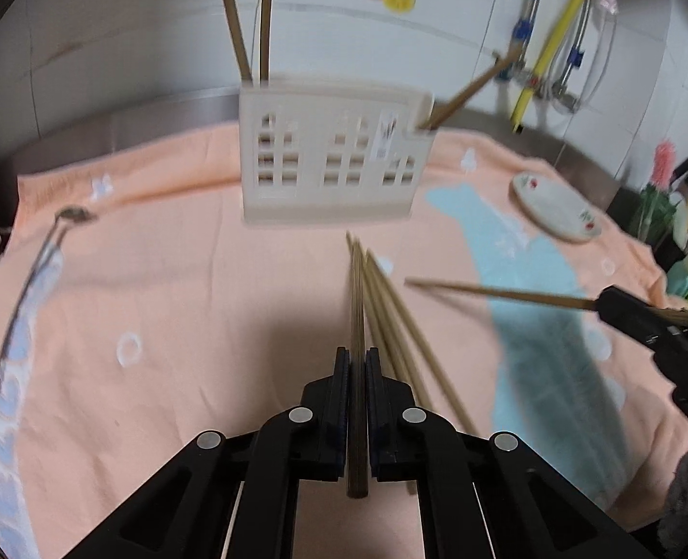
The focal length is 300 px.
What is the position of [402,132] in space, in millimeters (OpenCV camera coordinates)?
(53, -138, 250)

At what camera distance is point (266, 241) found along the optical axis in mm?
278

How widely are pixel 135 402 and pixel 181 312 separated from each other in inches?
3.19

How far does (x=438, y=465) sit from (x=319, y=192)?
0.261 meters

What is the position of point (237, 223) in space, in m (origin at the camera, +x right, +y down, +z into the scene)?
(-0.110, -0.057, 0.290)

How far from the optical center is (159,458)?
13.4 centimetres

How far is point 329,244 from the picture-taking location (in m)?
0.288

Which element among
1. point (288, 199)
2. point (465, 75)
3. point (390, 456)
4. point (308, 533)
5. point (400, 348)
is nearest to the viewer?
point (390, 456)

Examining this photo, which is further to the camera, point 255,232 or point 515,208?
point 515,208

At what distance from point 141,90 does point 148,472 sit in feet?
1.301

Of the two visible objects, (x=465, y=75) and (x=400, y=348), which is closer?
(x=400, y=348)

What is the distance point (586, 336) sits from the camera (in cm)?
24.6

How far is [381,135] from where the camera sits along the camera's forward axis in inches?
9.77

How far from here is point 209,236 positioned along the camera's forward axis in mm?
271

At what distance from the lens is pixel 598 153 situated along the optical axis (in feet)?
1.372

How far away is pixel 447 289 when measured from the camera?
265 millimetres

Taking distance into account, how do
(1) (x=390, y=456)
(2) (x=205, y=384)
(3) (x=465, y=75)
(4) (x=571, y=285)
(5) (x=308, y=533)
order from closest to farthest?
1. (1) (x=390, y=456)
2. (5) (x=308, y=533)
3. (2) (x=205, y=384)
4. (4) (x=571, y=285)
5. (3) (x=465, y=75)

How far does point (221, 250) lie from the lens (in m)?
0.260

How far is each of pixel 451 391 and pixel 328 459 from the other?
15.5cm

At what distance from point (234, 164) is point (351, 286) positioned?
0.689 ft

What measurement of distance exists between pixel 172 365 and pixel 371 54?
1.356ft

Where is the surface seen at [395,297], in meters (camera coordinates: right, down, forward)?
(0.044, 0.015, 0.251)

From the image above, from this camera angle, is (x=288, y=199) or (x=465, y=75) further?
(x=465, y=75)
